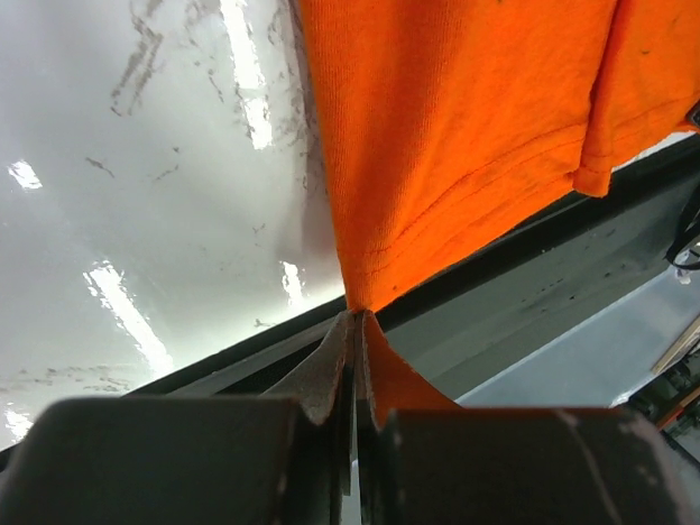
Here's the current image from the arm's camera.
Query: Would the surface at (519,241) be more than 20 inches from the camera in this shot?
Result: no
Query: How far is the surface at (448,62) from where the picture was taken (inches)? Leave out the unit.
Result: 4.5
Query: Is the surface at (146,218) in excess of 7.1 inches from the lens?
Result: no
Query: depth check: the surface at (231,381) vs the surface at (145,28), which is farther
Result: surface at (231,381)
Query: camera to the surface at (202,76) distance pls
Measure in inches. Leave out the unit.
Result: 3.8
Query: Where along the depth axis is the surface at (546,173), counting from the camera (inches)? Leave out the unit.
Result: 7.1
